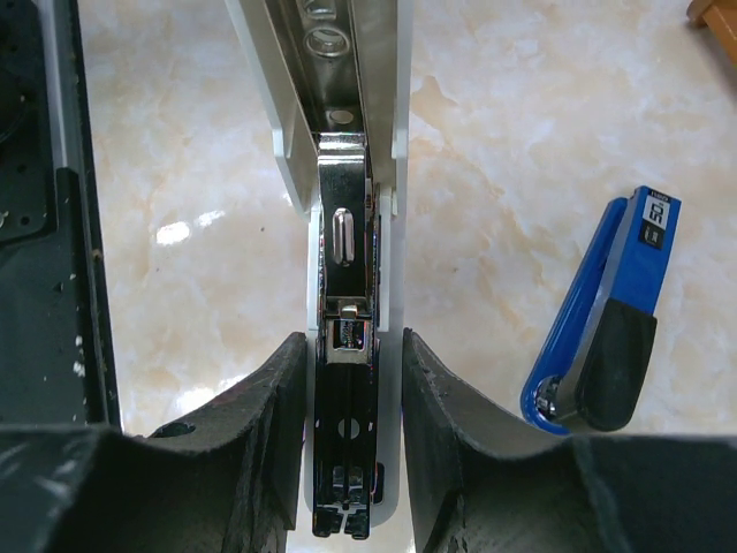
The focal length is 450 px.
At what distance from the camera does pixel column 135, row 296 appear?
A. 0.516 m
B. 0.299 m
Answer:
B. 0.299 m
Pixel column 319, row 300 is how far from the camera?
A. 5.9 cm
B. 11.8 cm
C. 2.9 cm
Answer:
B. 11.8 cm
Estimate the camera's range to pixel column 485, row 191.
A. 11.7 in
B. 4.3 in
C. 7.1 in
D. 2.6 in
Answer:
A. 11.7 in
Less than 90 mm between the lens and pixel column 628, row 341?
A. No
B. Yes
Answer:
A. No
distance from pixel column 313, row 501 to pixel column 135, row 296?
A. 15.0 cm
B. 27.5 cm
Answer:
B. 27.5 cm
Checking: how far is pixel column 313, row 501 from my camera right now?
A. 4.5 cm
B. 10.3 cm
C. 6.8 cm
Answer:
C. 6.8 cm
